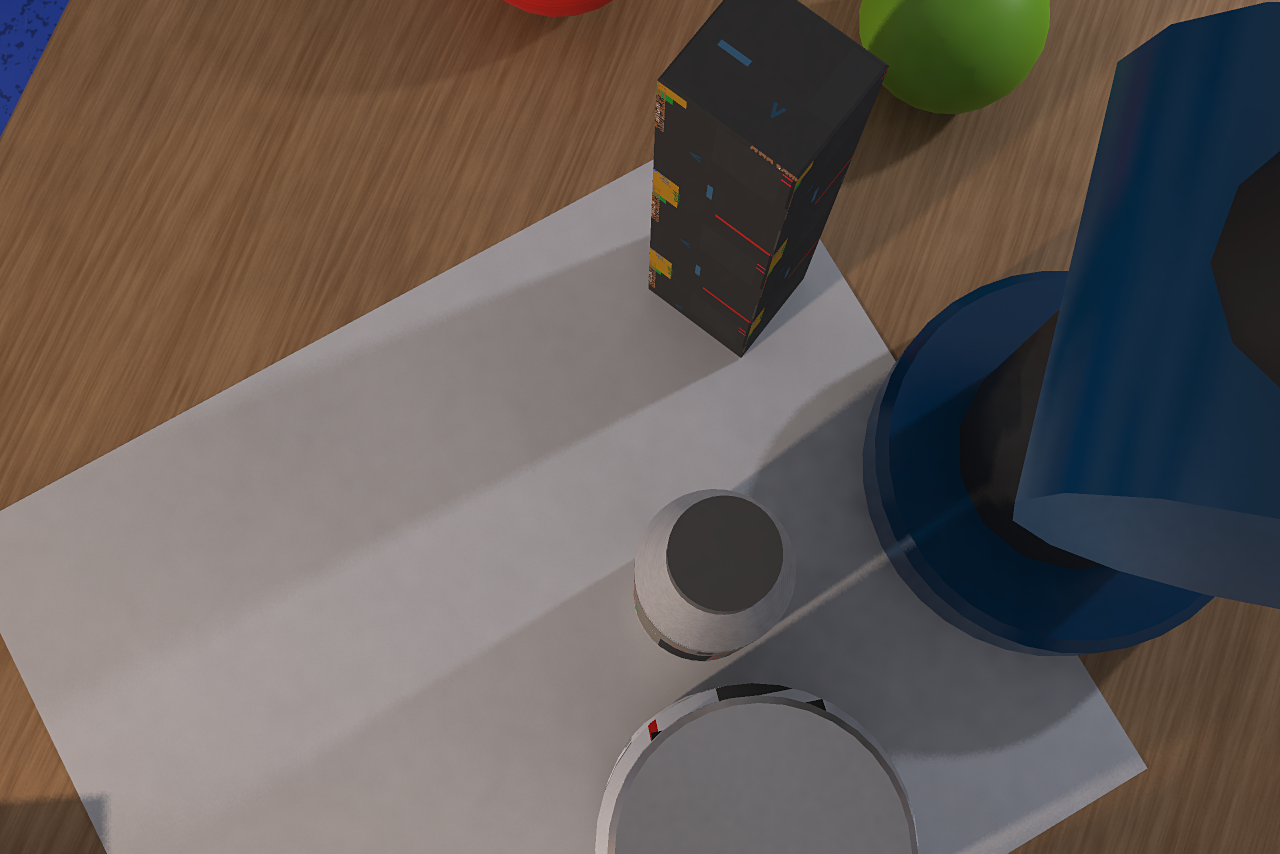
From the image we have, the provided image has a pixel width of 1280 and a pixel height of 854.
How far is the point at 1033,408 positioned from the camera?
0.401 metres

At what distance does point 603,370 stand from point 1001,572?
0.158 m

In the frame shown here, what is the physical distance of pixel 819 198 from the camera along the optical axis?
1.368ft

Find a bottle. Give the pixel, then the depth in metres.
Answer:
[712, 574], 0.375 metres

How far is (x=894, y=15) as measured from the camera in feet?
1.656

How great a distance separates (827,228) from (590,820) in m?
0.231

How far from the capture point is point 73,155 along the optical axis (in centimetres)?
54.7

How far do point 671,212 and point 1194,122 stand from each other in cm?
17.1

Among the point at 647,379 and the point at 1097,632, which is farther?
the point at 647,379

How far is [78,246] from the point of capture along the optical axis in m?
0.540

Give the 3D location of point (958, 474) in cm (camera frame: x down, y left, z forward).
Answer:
(1.6, -10.7, 49.0)

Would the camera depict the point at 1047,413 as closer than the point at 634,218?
Yes

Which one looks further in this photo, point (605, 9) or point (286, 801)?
point (605, 9)

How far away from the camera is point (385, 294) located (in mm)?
538

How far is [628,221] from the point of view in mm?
543

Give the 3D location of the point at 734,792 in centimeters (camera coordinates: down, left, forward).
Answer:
(9.7, -2.5, 38.5)

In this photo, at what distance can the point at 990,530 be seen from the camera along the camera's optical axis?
486 mm

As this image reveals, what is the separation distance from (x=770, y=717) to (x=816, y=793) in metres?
0.023
